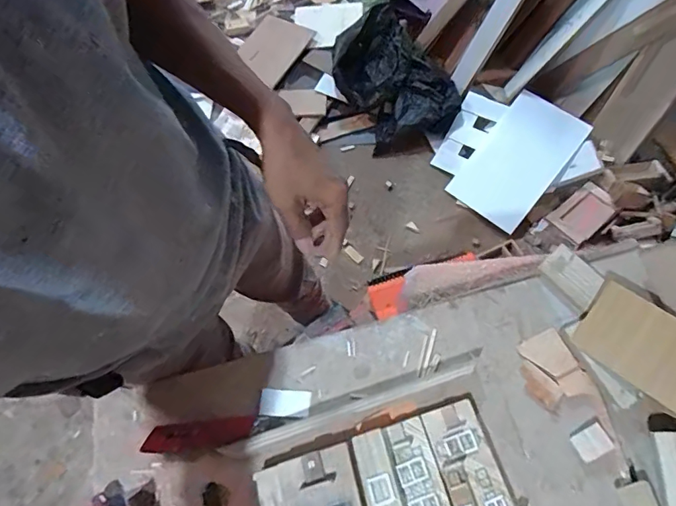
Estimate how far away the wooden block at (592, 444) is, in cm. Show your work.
Endpoints: (576, 451), (607, 432)
Actual span ≈ 4.4 cm
Span in pixels = √((607 − 576)² + (451 − 432)²) = 36 px
Focal length ≈ 470 px
Distance from the camera = focal length × actual span ÷ span in pixels = 470 × 4.4 ÷ 36 = 57.4 cm
